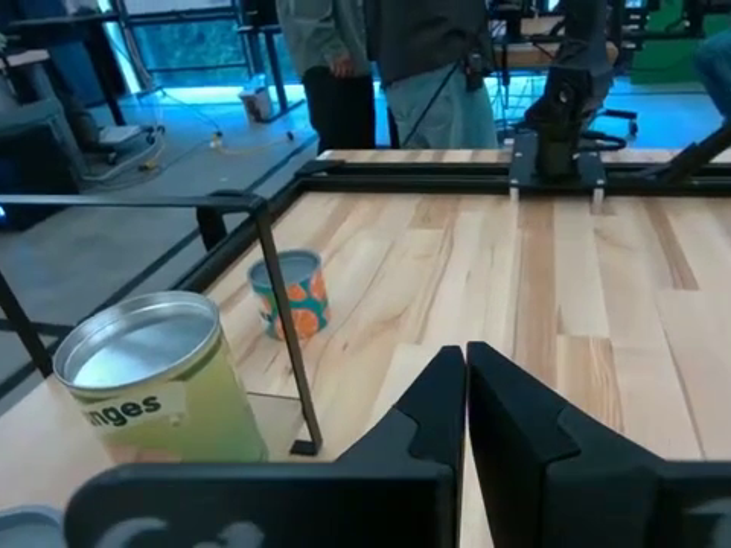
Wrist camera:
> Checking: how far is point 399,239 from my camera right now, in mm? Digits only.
578
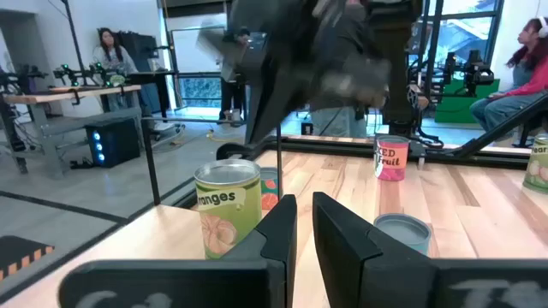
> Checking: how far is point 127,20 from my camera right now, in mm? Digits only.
4380
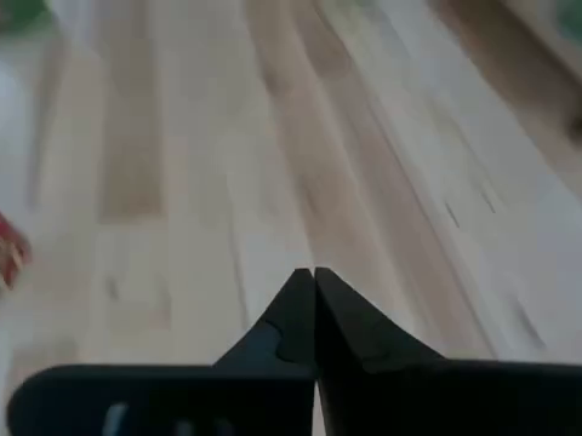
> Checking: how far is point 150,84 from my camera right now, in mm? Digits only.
334
